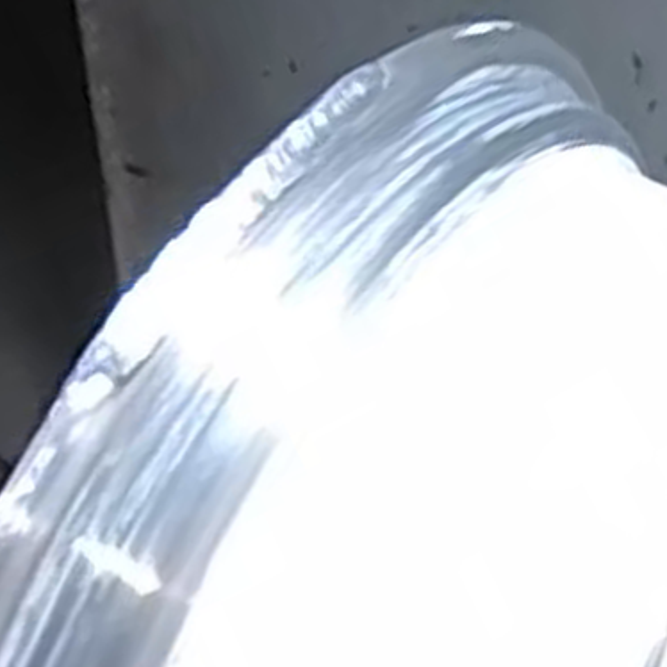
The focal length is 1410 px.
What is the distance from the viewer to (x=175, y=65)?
99.1 cm

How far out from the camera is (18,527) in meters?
0.349

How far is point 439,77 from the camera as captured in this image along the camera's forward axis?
1.404ft

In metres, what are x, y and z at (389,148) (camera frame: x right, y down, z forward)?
(0.016, -0.053, 0.401)

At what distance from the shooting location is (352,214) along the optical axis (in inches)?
15.15

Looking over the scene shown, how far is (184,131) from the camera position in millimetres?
1016

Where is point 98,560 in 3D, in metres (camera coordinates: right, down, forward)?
(-0.055, 0.053, 0.353)

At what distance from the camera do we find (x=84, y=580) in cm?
35.4

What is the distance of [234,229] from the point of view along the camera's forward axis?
369mm

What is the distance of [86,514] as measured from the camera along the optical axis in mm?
353

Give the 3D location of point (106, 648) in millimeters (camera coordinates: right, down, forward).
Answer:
(-53, 74, 354)

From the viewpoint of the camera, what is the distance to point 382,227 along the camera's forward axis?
1.263ft
